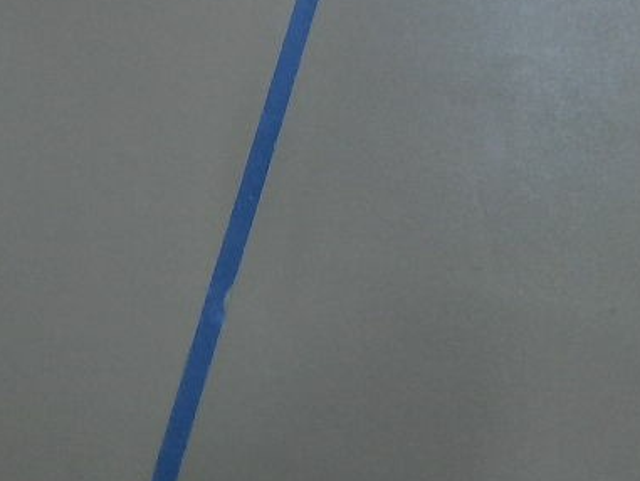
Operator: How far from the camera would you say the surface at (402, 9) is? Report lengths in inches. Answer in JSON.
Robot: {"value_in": 13.3}
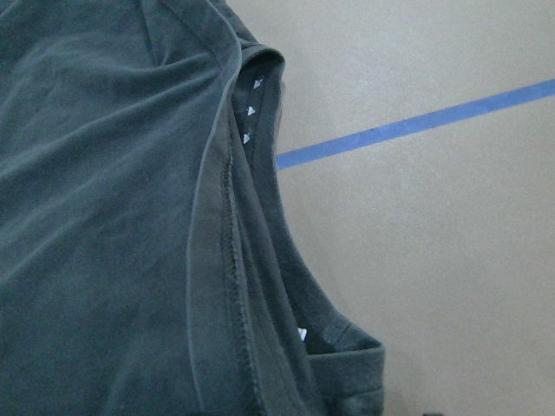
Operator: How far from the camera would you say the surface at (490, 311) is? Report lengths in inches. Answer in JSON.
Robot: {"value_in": 6.8}
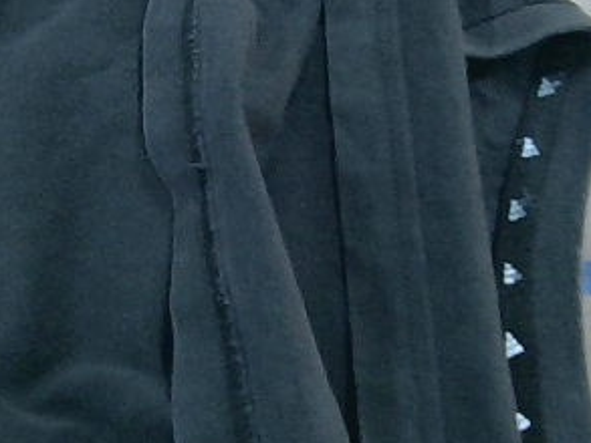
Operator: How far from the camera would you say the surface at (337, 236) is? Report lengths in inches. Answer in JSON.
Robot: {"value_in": 9.9}
